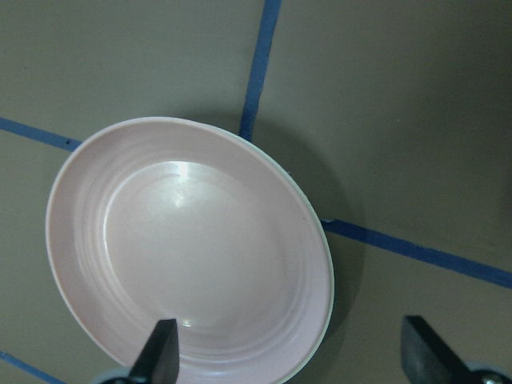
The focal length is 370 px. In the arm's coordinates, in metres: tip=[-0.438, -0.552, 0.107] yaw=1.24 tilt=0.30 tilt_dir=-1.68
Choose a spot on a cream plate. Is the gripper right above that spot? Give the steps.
Cream plate: pixel (174, 220)
Going straight down, the gripper lands at: (313, 264)
Gap right in the picture ~ -0.103 m
Gap up in the picture ~ 0.019 m
Picture right, in the arm's axes = (cos(yaw), sin(yaw)) = (cos(1.24), sin(1.24)) = (0.325, 0.946)
Picture up, in the arm's axes = (-sin(yaw), cos(yaw)) = (-0.946, 0.325)
Move = gap right * picture right + gap up * picture up = -0.103 * (0.325, 0.946) + 0.019 * (-0.946, 0.325) = (-0.051, -0.091) m
Goal = tip + move = (-0.438, -0.552) + (-0.051, -0.091) = (-0.489, -0.643) m
Length of the move = sqrt((-0.051)**2 + (-0.091)**2) = 0.104 m
Lined up (within 0.02 m)? 0.104 >= 0.02, so no
